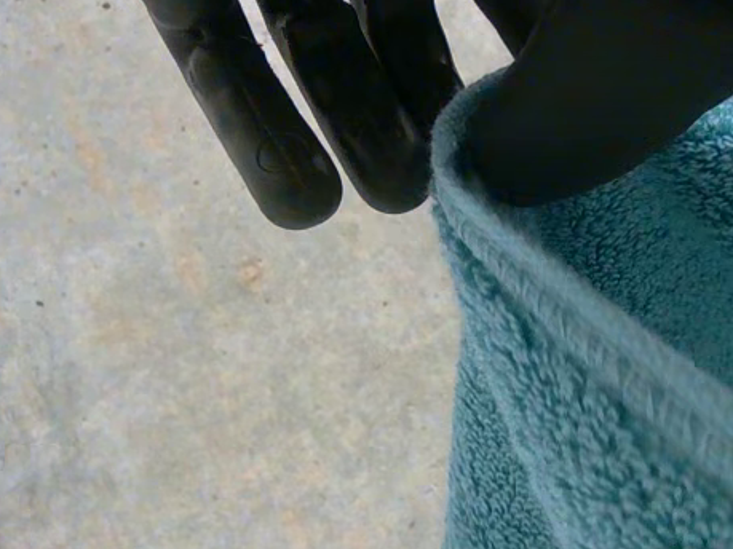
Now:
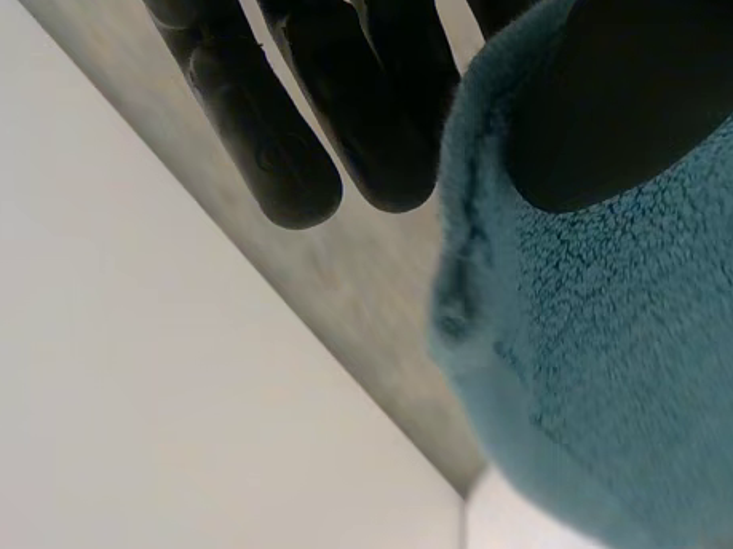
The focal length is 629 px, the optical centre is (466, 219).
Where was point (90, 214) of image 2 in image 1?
out of view
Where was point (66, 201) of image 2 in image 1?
out of view
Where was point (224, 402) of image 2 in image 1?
out of view
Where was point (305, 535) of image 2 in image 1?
out of view
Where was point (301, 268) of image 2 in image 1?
[11, 498]
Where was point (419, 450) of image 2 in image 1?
out of view
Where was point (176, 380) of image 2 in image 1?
out of view
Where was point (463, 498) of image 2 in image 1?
out of view
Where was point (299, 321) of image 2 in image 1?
out of view
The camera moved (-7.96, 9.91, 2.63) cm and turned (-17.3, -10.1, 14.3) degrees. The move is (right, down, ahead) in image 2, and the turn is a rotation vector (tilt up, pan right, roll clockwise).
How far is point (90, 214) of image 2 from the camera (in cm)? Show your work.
Same point in image 1: out of view, so can't triangulate
Depth ≈ 56.4 cm
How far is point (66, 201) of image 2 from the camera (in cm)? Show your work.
Same point in image 1: out of view, so can't triangulate
Depth ≈ 55.4 cm
